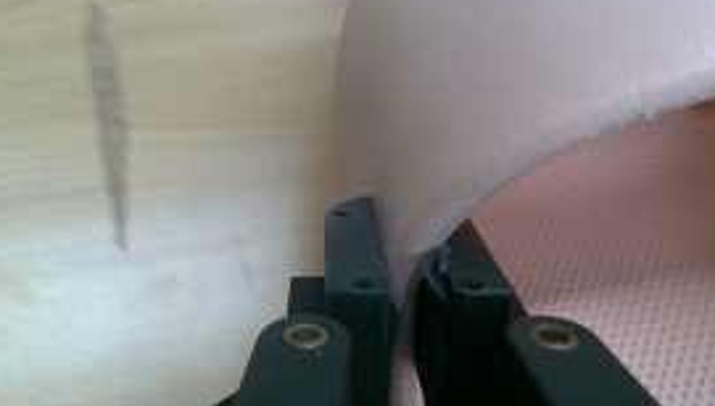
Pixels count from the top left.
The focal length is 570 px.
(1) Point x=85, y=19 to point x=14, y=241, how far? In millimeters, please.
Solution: 79
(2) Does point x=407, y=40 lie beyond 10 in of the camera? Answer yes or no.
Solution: no
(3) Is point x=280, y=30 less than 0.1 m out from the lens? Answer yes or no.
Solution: no
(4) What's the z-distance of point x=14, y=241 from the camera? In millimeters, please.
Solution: 162
